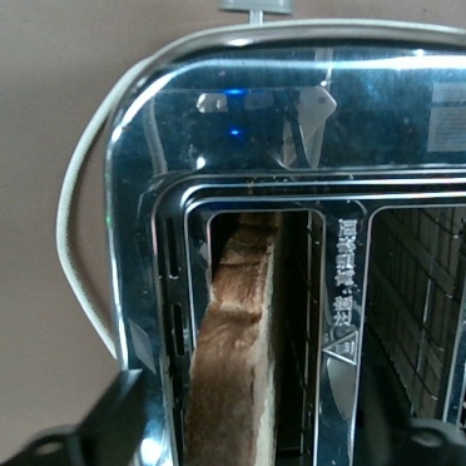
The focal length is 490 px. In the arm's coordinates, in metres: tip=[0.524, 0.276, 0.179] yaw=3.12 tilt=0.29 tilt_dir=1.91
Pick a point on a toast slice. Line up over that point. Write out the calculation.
Toast slice: pixel (233, 381)
Where the gripper would land: (256, 388)
Error right in the picture: about -0.006 m
Error up in the picture: about 0.026 m
Picture right, in the arm's axes = (cos(yaw), sin(yaw)) = (cos(3.12), sin(3.12)) = (-1.000, 0.022)
Picture up, in the arm's axes = (-sin(yaw), cos(yaw)) = (-0.022, -1.000)
Move = error right * picture right + error up * picture up = -0.006 * (-1.000, 0.022) + 0.026 * (-0.022, -1.000) = (0.005, -0.026) m
New position = tip + move = (0.524, 0.276) + (0.005, -0.026) = (0.529, 0.250) m
Length of the move = sqrt(0.005^2 + (-0.026)^2) = 0.026 m
Lined up before the move (within 0.02 m)? 0.026 >= 0.02, so no
